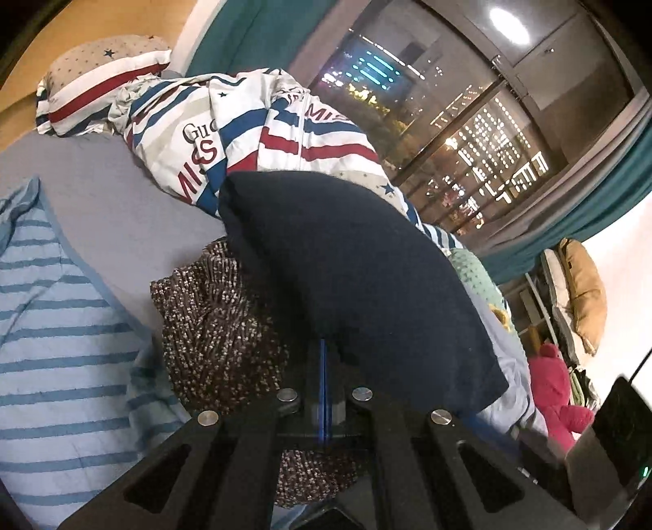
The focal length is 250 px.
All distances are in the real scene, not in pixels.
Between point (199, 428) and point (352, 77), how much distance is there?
1.28 meters

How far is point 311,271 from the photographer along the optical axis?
12.6 cm

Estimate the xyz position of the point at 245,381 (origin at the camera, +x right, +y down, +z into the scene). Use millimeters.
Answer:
(-51, 67, 150)

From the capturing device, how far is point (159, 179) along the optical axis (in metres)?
0.37

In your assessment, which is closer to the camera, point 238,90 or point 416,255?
point 416,255

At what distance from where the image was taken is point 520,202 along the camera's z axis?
1061 millimetres

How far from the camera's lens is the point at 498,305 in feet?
1.53

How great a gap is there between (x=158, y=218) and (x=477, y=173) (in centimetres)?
136.4

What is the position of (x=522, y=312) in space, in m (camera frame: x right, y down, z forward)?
(1.134, 0.191, 1.089)

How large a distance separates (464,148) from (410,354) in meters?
1.27

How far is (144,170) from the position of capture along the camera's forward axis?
1.271ft

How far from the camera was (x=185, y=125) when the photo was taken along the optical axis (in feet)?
1.15

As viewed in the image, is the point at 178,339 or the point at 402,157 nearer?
the point at 178,339

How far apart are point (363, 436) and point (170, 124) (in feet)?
1.74

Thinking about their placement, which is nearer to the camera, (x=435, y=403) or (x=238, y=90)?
(x=435, y=403)

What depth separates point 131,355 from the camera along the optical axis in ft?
0.79

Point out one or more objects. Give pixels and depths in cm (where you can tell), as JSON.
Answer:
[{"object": "navy garment", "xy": [358, 285], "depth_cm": 12.7}, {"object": "grey bed sheet", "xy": [106, 216]}, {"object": "striped blue shirt", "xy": [61, 347]}, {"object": "speckled knit", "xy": [216, 338], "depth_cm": 15.8}]

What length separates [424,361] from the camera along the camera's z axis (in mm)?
123
